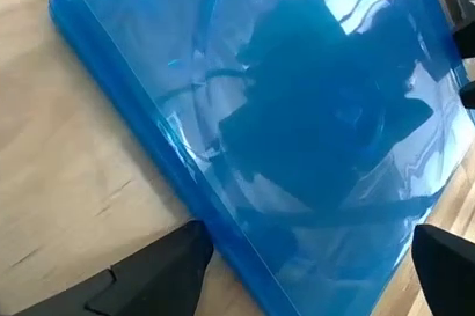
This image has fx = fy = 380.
Seen from the wrist camera, the blue tray @ (277, 71) is offset from the fingertips by 12 mm left.
To bring the jaws onto the blue tray @ (277, 71) vertically in the wrist view, the gripper should travel 47 mm up.
In the gripper's forward direction, the gap from the tips to the blue tray @ (277, 71) measures 26 mm.
